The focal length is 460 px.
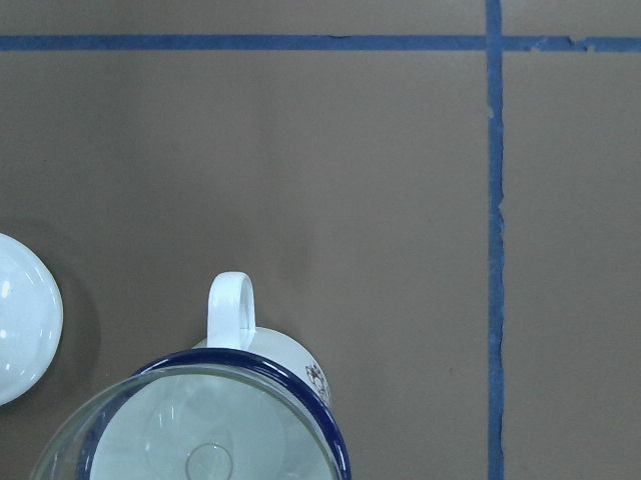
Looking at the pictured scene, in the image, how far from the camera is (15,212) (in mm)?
288

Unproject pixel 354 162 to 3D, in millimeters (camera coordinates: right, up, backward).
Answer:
(21, 49, -288)

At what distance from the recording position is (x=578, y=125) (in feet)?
0.944

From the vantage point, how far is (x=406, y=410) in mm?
285

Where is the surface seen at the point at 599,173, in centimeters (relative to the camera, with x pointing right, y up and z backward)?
(17.3, 4.3, -28.7)

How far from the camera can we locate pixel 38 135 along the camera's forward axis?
0.946 ft

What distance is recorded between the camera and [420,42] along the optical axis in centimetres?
28.9

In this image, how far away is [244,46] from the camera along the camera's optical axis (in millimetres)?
289

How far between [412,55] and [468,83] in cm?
3.9

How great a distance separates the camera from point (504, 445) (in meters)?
0.285

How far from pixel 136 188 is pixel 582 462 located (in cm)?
32.3

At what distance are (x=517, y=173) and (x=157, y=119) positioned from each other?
0.225 m

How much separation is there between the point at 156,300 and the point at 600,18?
1.075 feet

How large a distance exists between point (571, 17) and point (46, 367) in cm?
38.9

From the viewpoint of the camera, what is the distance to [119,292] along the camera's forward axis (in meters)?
0.287

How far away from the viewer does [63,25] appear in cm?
29.0

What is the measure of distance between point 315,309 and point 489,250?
11.3 cm

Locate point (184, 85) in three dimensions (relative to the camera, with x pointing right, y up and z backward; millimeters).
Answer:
(-84, 97, -289)
